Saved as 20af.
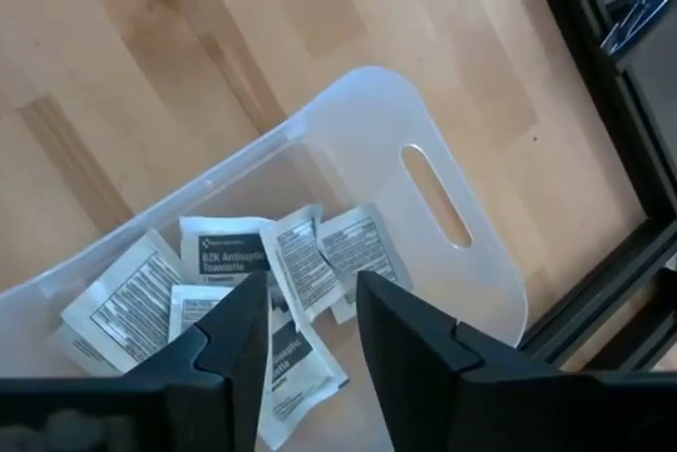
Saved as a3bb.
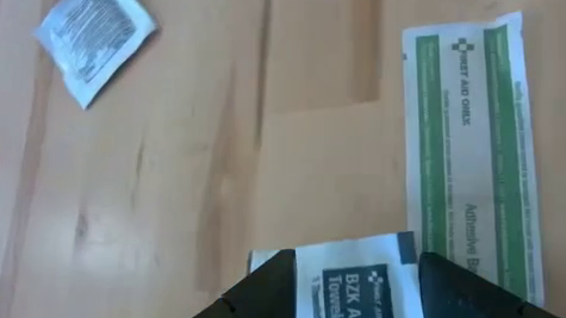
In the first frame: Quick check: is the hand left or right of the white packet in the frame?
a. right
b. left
a.
